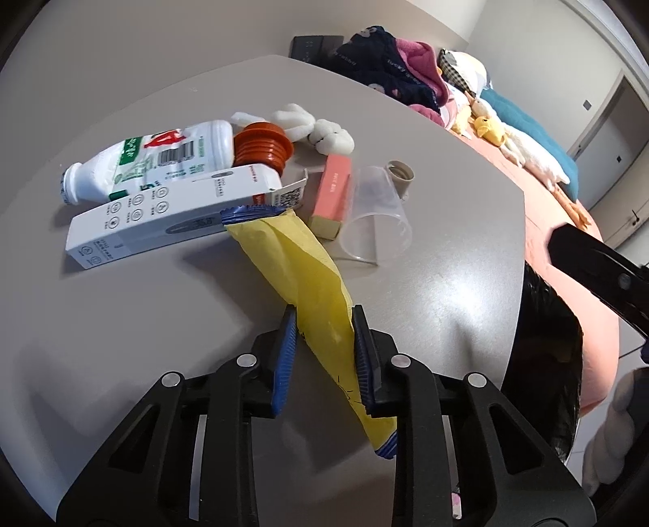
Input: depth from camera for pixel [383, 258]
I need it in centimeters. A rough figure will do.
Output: The depth is 16 centimeters.
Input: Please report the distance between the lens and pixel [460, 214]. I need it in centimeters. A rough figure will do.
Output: 21 centimeters from the camera.
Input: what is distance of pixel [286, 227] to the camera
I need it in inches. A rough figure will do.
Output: 5 inches from the camera.
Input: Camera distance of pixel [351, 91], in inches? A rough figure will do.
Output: Roughly 12 inches.
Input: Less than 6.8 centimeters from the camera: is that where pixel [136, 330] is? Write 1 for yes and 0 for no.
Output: 0
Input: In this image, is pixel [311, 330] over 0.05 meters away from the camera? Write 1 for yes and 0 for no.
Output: 1
